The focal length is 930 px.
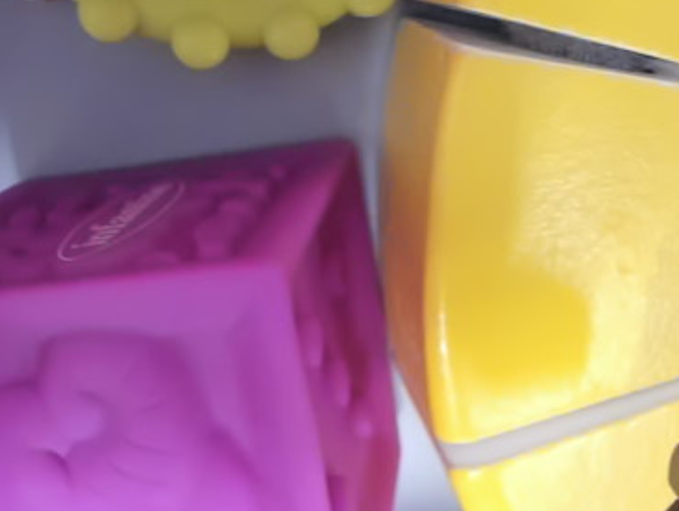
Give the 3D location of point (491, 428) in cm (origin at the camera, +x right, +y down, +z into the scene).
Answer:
(1.9, 2.1, 11.7)

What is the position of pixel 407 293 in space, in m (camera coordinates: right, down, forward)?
(0.009, 0.005, 0.120)

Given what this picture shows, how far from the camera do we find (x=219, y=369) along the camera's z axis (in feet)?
0.308

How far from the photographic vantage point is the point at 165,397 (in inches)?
3.73

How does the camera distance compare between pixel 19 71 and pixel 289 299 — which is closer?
pixel 289 299

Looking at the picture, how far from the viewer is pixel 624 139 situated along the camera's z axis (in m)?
0.109

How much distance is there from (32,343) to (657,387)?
0.078 meters

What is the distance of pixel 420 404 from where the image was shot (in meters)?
0.123

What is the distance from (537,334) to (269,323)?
0.124ft

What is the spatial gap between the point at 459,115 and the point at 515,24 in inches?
0.51

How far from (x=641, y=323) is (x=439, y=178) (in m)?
0.035

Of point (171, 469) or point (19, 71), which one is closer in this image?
point (171, 469)

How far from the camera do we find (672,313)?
12.0cm

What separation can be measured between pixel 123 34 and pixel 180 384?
52 mm

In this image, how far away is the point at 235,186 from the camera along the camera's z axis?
119mm

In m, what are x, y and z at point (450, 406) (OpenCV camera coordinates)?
(0.014, 0.018, 0.115)

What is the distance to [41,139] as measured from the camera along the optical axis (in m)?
0.139

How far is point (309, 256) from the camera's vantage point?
0.102m

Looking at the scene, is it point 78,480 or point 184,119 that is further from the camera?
point 184,119

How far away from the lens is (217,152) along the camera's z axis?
0.140m

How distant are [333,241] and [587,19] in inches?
1.53
